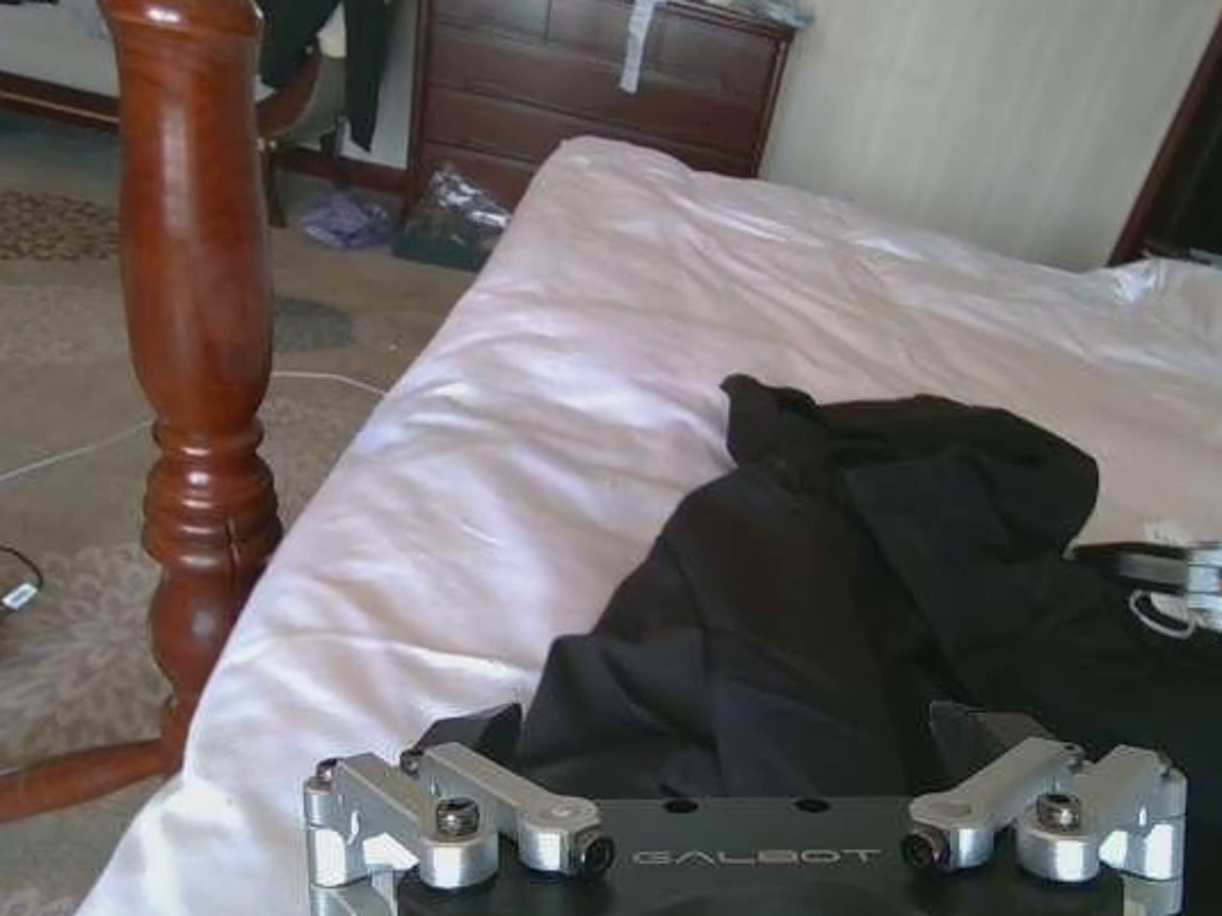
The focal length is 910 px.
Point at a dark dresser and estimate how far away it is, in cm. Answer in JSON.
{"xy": [521, 39], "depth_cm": 278.9}
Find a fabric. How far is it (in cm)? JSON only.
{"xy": [521, 469], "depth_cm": 54.9}
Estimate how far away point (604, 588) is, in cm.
46.4
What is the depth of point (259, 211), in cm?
62.5
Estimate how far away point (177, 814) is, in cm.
30.4
